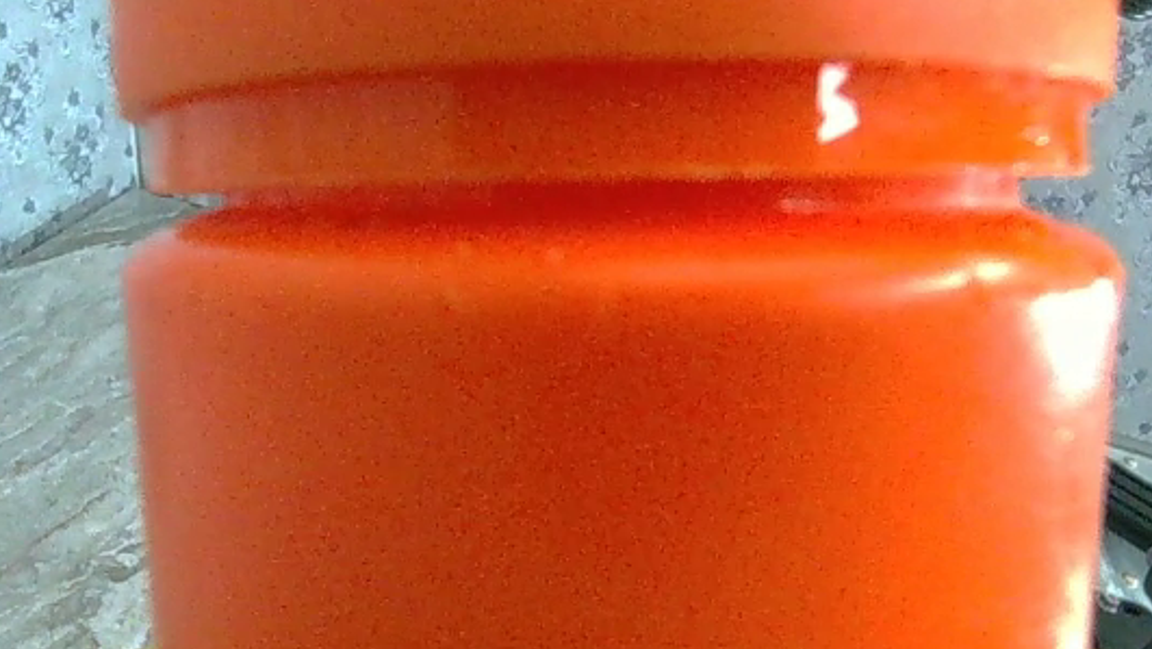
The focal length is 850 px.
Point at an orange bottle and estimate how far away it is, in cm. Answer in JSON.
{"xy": [623, 363], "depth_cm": 4.2}
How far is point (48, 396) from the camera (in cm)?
49.5
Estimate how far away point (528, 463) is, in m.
0.043
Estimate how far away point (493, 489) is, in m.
0.044
